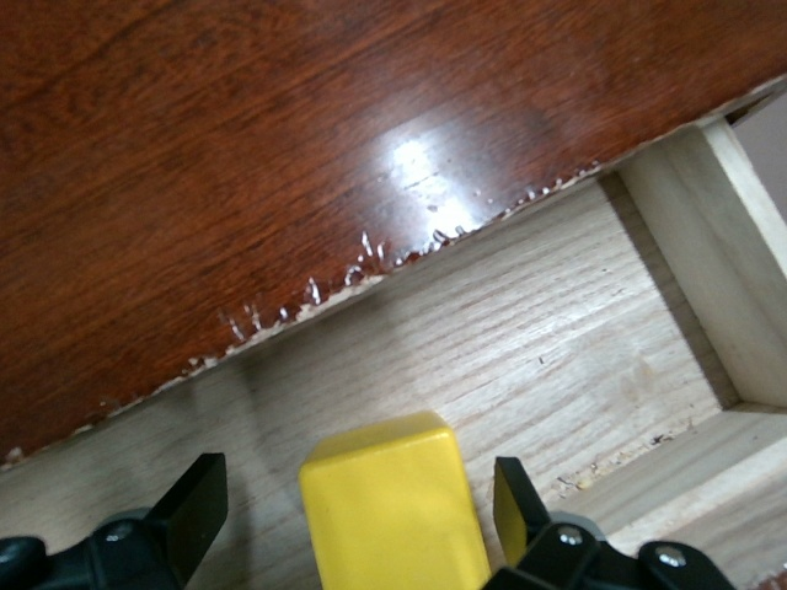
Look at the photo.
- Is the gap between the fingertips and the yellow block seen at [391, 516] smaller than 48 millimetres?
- yep
